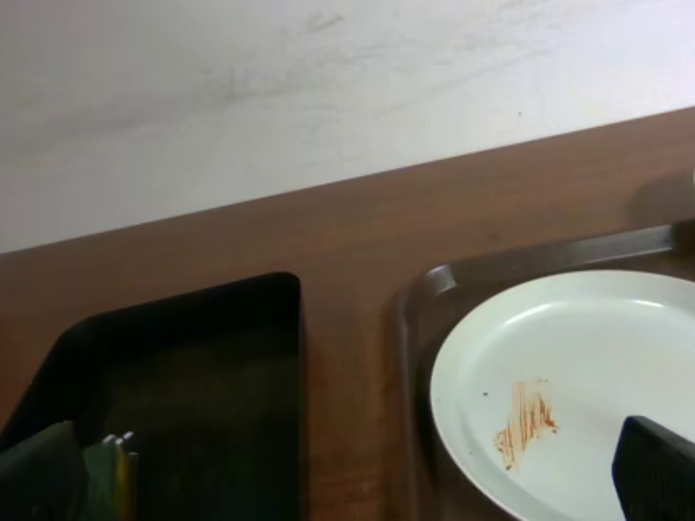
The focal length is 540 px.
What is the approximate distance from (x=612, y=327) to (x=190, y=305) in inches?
11.36

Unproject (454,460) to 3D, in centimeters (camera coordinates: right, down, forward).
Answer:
(5.2, 9.7, 26.3)

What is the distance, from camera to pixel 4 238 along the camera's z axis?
659 mm

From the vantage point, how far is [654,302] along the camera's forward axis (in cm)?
32.5

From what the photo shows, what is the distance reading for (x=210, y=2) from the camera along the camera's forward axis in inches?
20.60

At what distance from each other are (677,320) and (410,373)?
0.161m

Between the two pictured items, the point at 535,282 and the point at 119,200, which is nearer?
the point at 535,282

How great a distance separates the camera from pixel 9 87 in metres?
0.565

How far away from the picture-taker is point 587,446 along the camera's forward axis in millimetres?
269

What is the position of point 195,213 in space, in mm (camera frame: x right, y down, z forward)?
(-178, -55, 637)

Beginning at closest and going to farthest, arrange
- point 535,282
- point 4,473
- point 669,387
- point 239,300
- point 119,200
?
point 4,473, point 669,387, point 535,282, point 239,300, point 119,200

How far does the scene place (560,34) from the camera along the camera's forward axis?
53.4cm

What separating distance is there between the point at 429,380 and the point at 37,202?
1.741ft

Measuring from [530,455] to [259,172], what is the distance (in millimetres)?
439

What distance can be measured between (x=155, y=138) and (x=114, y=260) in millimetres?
140

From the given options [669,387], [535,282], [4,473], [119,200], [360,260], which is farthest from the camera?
[119,200]

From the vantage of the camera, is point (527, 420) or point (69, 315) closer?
point (527, 420)

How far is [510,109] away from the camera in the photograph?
1.884 feet

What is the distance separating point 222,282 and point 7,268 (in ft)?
1.035

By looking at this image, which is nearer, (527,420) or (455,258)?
(527,420)

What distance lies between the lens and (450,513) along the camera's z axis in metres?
0.257

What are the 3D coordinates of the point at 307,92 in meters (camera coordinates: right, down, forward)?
(-0.042, -0.176, 0.567)

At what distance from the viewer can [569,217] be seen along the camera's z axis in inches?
17.64
